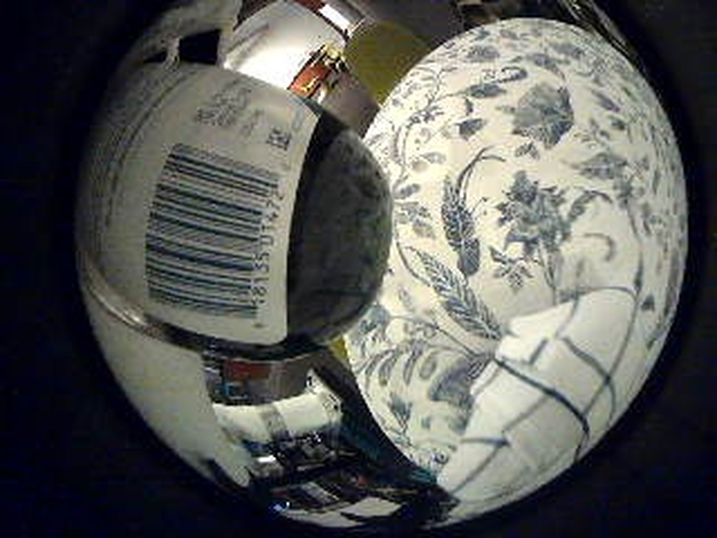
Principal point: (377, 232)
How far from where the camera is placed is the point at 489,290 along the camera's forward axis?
0.433 feet

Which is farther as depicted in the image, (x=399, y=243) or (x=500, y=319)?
(x=399, y=243)

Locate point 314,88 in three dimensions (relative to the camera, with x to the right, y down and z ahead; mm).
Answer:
(-1585, -3250, 3170)

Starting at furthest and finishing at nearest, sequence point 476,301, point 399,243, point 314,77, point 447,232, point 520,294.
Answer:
point 314,77
point 399,243
point 447,232
point 476,301
point 520,294

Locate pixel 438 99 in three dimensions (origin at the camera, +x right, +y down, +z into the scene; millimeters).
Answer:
(91, -198, 222)

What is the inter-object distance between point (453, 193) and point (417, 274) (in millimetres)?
98

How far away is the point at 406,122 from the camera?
0.820ft

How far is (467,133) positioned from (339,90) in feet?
12.106

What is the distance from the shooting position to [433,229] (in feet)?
0.602

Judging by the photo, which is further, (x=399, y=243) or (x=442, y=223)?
(x=399, y=243)

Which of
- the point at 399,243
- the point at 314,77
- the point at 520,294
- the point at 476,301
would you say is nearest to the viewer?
the point at 520,294

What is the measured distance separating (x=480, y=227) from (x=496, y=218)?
18mm

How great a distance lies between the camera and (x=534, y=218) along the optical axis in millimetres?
121

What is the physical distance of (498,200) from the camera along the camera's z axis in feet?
0.478

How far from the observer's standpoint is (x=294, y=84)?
286.3 centimetres

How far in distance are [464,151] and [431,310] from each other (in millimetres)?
184

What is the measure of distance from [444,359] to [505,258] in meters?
0.116

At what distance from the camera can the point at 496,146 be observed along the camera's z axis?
0.157m

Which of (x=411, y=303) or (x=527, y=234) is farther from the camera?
(x=411, y=303)

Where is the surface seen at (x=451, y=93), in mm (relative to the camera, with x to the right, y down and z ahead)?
(112, -208, 211)

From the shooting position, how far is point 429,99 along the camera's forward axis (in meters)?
0.233

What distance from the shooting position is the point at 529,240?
119 millimetres

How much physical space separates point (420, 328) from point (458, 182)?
0.166 metres
